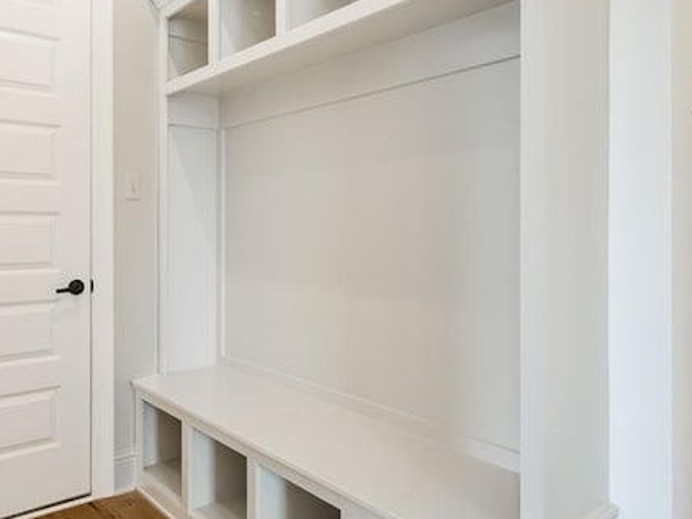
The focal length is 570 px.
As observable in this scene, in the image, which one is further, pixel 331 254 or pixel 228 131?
pixel 228 131

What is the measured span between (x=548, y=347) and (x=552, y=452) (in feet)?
0.72

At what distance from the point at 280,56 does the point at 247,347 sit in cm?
129

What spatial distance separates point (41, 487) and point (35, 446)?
0.16 m

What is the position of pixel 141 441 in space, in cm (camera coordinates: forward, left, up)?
(248, 89, -78)

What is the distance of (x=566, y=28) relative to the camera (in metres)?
1.25

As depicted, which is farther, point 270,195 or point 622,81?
point 270,195

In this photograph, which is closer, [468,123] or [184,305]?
[468,123]

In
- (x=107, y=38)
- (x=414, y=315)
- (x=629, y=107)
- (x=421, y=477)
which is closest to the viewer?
(x=629, y=107)

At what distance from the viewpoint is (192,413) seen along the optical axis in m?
2.10

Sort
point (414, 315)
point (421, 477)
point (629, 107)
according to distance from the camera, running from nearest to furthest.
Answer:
point (629, 107) → point (421, 477) → point (414, 315)

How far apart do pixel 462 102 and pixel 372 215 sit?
0.51 metres

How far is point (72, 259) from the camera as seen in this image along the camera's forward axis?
2.26 m

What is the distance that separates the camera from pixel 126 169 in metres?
2.42

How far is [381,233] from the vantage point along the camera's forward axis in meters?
2.00

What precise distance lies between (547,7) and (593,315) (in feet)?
2.26

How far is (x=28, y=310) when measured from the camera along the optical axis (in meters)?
2.16

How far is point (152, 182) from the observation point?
251cm

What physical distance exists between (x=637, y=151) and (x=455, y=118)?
21.7 inches

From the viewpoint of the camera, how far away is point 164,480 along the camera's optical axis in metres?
2.42

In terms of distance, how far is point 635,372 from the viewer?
4.58 feet

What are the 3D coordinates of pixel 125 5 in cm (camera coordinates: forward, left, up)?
(237, 96, 110)

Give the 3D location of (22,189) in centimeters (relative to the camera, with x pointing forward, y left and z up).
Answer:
(211, 124, 27)
